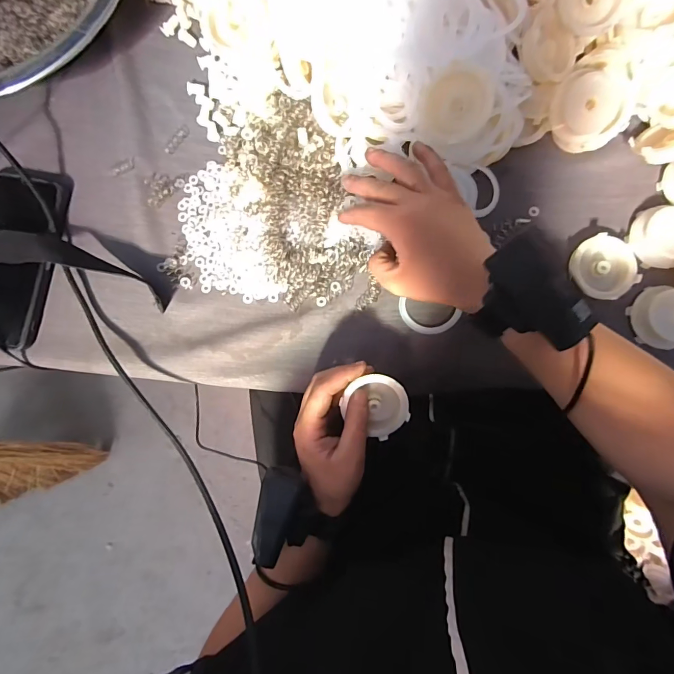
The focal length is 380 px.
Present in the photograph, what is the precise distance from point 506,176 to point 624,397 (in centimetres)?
21.7

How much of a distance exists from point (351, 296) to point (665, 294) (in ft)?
0.88

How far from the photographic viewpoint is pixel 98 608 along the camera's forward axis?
3.446ft

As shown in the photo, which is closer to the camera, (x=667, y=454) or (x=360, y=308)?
(x=667, y=454)

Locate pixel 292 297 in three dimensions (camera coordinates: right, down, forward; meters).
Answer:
(-0.041, -0.037, 0.359)

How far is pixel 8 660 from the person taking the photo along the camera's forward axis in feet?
3.62

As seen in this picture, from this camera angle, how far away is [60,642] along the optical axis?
1079 mm

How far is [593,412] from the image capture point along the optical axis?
25.5 centimetres

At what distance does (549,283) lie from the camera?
21.9 cm

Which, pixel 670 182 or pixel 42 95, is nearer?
pixel 670 182

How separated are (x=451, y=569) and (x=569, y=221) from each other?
12.25 inches

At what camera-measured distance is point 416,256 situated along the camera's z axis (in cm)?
26.8

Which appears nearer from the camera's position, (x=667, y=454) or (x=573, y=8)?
(x=667, y=454)

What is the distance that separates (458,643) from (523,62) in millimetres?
421

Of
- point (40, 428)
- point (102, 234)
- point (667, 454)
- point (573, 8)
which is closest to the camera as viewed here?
point (667, 454)

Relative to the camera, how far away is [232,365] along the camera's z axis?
36.1 centimetres

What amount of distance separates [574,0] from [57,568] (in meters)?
1.52

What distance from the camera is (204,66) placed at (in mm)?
375

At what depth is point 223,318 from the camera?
1.194ft

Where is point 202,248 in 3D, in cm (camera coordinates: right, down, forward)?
(-12.9, -8.5, 36.7)

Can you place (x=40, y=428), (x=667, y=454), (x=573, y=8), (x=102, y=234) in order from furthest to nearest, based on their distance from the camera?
(x=40, y=428) → (x=102, y=234) → (x=573, y=8) → (x=667, y=454)

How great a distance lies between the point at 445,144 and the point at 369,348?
7.05 inches

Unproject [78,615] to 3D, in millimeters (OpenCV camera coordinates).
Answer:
(-713, 768, 1055)
